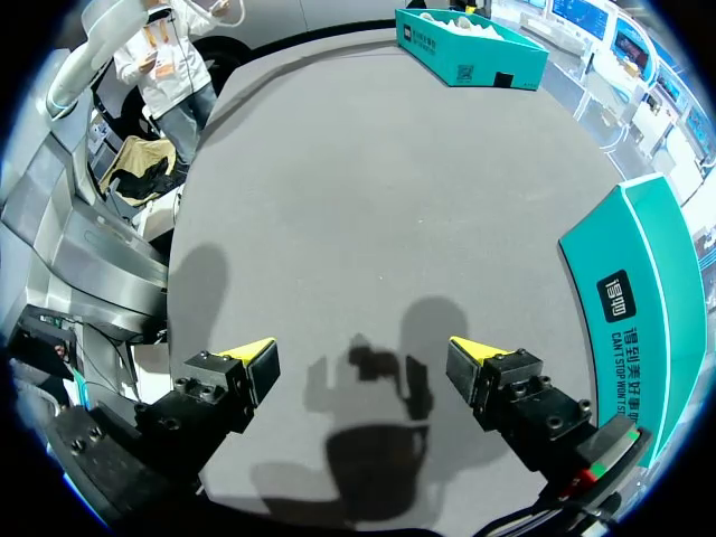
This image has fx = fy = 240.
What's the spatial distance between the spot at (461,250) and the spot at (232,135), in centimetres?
51.6 centimeters
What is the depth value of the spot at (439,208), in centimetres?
29.4 centimeters
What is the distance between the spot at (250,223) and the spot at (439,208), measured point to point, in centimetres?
26.9 centimeters
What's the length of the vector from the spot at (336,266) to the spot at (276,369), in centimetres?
18.3 centimeters
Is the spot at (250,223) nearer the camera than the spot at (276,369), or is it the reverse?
The spot at (276,369)
